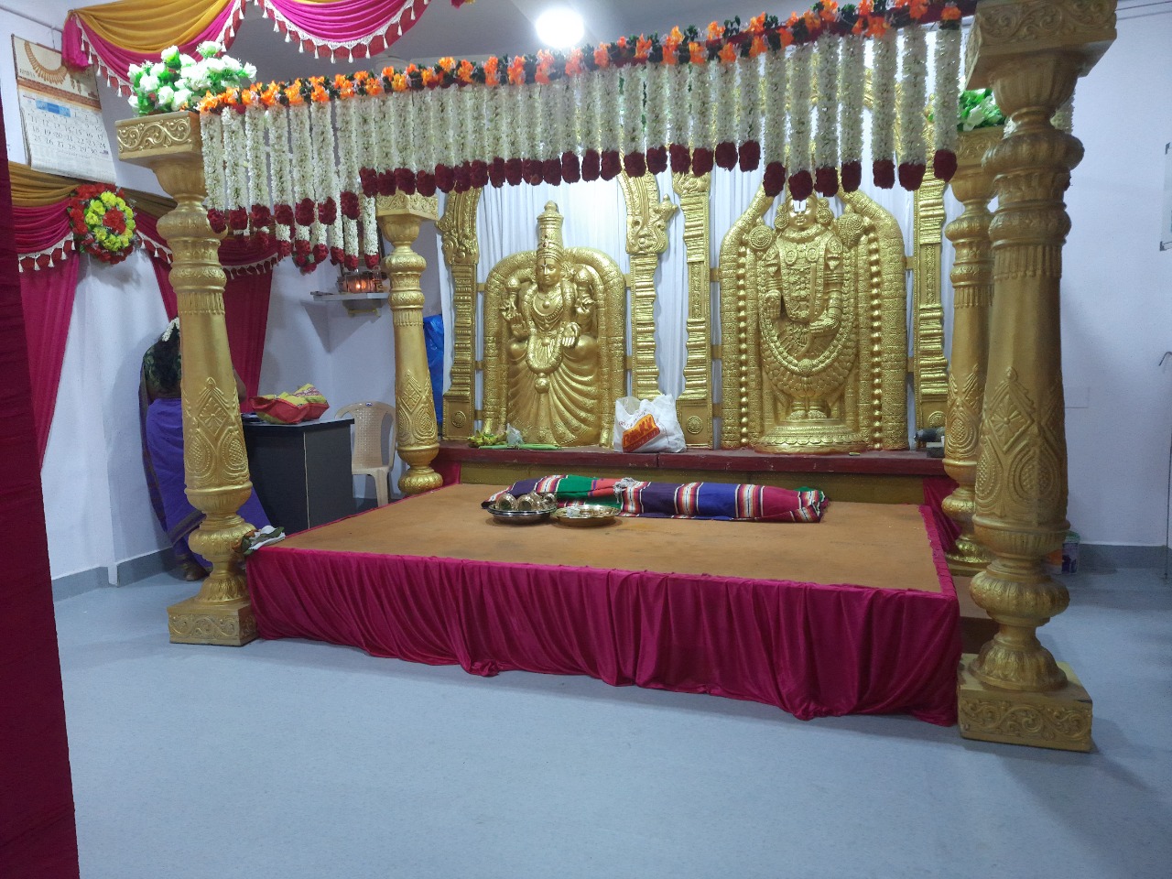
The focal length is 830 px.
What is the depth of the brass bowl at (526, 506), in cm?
443.0
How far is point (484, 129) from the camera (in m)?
3.471
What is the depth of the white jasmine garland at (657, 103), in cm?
315.6
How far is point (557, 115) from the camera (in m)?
3.328
